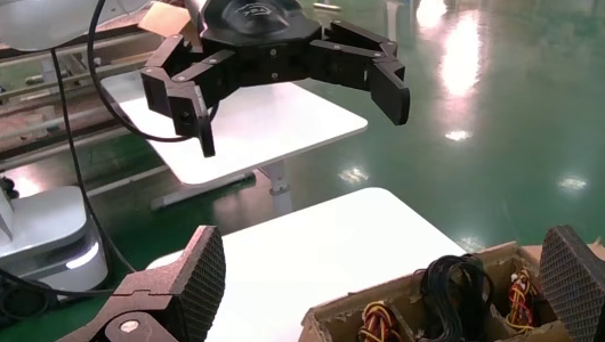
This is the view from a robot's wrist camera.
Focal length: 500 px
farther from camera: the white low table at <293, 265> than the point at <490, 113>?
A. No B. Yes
A
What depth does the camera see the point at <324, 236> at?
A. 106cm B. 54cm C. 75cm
A
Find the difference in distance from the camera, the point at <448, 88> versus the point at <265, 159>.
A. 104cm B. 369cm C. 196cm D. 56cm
C
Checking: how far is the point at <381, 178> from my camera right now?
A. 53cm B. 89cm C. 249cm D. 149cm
C
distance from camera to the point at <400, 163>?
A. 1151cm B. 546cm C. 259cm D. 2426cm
C
